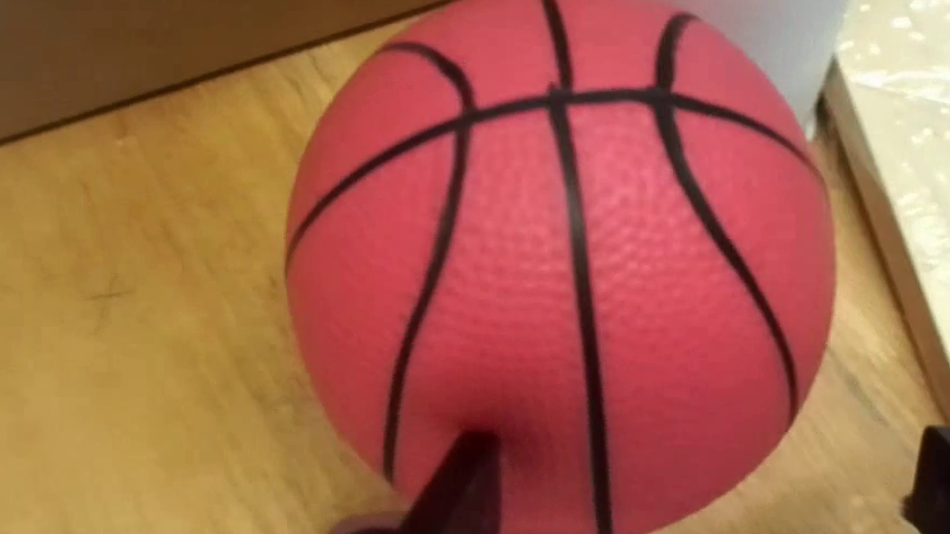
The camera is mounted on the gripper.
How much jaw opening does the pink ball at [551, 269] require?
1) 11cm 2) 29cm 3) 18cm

1)

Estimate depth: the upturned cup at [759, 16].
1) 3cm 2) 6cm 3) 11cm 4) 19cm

4)

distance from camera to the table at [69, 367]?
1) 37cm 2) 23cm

2)

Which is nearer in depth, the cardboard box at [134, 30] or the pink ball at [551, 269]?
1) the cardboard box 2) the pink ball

2)

